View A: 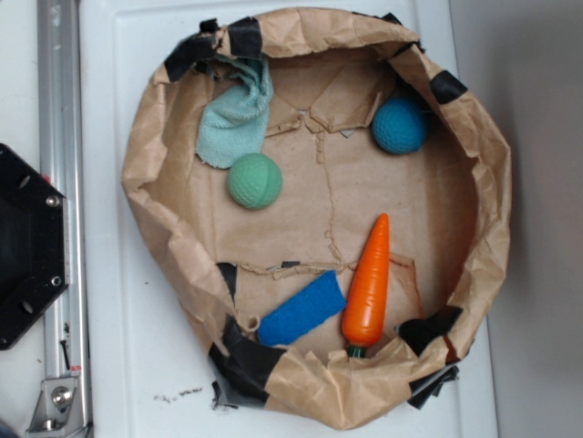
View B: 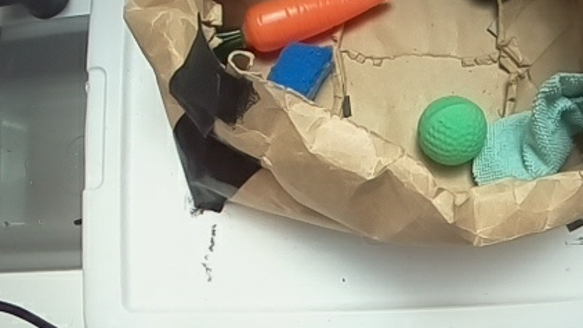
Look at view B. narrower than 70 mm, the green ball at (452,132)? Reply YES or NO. YES
